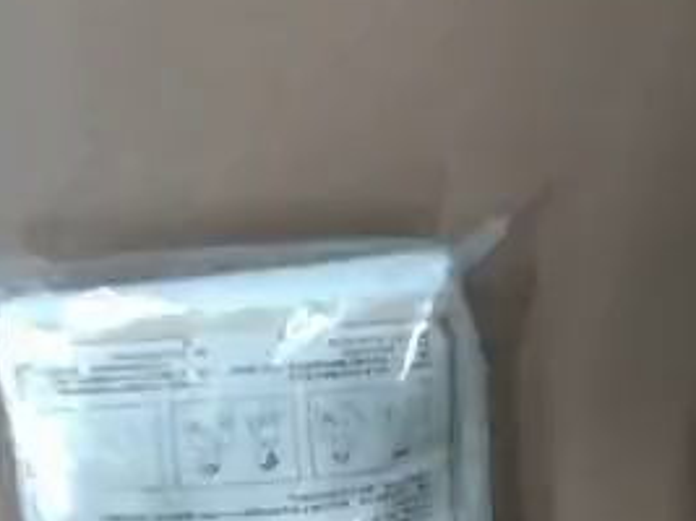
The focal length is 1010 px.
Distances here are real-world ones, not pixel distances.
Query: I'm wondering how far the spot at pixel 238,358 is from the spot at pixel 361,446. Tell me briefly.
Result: I'd say 23 mm.
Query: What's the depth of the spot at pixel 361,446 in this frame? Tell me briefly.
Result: Roughly 152 mm.
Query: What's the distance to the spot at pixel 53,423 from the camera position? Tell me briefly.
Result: Depth: 154 mm.
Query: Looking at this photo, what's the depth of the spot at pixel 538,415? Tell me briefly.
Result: The depth is 173 mm.
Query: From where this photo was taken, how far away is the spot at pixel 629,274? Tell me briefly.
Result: Estimated at 168 mm.
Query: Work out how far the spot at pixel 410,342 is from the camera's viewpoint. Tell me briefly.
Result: 150 mm.
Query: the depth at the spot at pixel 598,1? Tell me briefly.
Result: Depth: 158 mm.
